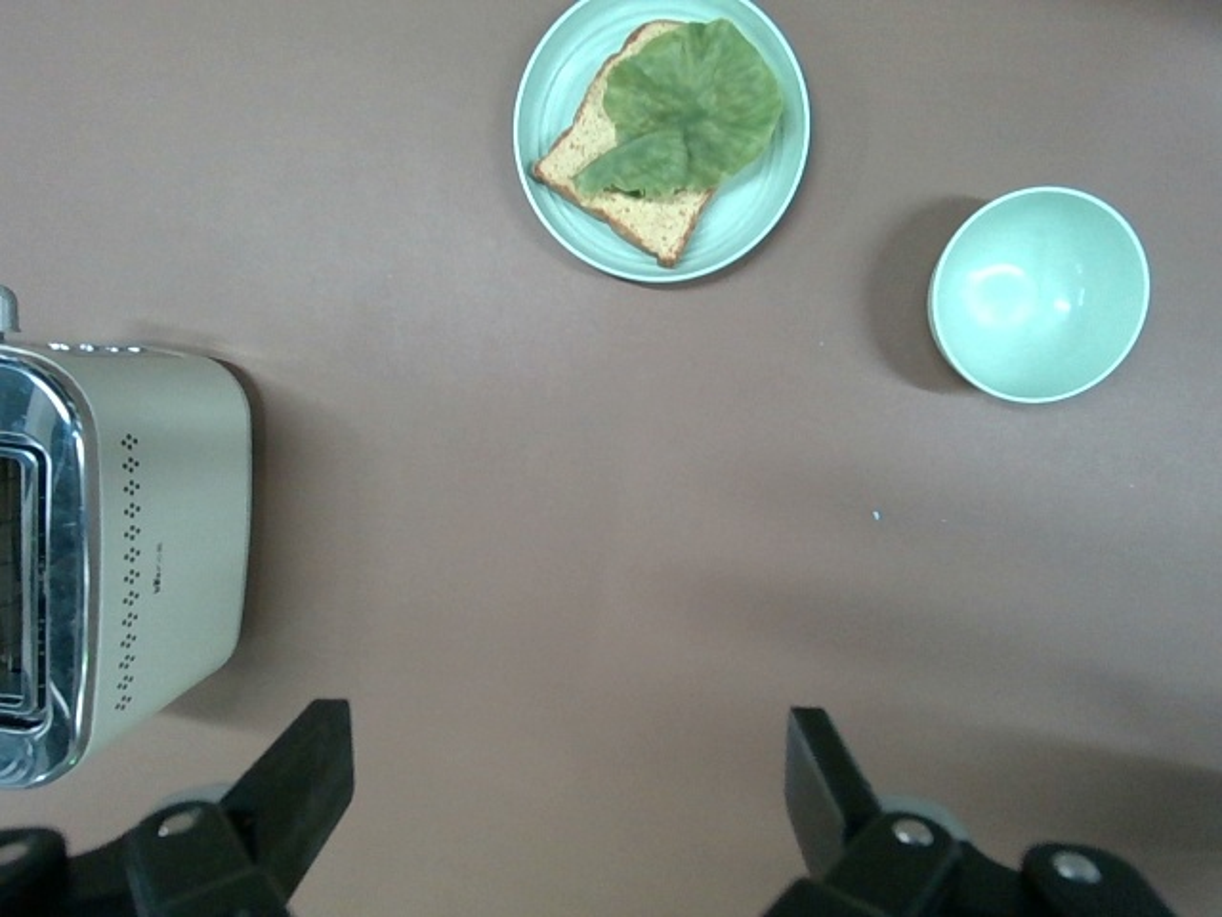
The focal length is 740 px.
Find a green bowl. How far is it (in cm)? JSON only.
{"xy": [1039, 293], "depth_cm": 50.4}
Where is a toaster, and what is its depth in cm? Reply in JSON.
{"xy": [153, 554], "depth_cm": 45.0}
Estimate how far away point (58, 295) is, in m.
0.557
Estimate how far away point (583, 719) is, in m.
0.574
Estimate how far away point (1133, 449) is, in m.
0.522
